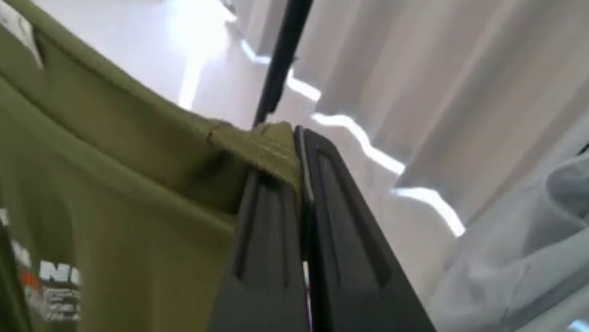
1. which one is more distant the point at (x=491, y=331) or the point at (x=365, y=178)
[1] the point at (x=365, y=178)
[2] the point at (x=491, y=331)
[1]
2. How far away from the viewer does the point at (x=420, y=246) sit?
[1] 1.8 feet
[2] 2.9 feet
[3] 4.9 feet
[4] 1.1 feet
[3]
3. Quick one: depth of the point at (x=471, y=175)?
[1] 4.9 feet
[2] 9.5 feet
[1]
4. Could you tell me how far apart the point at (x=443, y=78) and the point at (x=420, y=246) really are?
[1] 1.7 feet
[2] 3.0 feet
[1]
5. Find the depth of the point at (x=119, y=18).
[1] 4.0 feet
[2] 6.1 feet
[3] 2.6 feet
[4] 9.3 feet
[2]
